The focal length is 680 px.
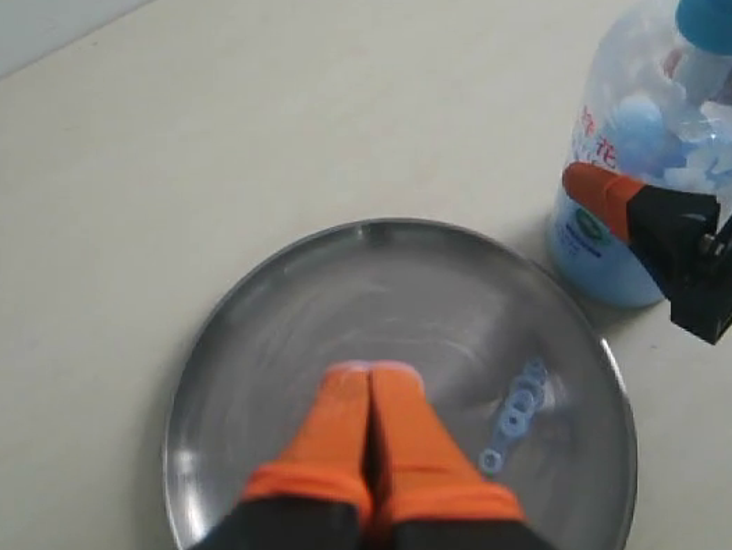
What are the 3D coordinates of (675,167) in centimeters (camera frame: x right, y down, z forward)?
(11.8, -4.1, 26.1)

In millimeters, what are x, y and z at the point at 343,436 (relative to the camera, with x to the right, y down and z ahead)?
(-3, 21, 92)

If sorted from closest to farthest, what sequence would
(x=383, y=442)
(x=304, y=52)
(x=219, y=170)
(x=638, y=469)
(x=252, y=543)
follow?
(x=252, y=543)
(x=383, y=442)
(x=638, y=469)
(x=219, y=170)
(x=304, y=52)

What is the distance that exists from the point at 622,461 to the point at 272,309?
21.6 centimetres

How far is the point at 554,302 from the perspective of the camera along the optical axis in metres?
0.41

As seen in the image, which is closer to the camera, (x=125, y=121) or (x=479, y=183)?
(x=479, y=183)

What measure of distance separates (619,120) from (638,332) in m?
0.18

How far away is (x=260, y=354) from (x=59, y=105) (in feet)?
0.87

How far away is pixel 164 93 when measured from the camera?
51.5cm

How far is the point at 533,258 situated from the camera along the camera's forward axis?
17.07 inches

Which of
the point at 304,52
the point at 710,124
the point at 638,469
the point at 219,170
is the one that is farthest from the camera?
the point at 304,52

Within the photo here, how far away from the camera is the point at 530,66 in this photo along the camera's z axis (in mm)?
498

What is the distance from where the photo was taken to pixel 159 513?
0.39m

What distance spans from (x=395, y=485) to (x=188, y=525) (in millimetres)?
322

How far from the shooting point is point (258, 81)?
1.682 feet

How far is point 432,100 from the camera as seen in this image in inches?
19.37

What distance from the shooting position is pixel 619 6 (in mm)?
515

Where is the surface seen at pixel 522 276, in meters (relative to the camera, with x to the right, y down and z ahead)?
(0.096, 0.001, 0.420)

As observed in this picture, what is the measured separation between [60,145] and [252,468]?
28.1 cm

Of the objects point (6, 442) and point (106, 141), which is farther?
point (106, 141)

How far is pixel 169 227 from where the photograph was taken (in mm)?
465

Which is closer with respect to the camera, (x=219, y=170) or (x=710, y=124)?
(x=710, y=124)

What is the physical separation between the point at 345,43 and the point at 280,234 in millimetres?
171
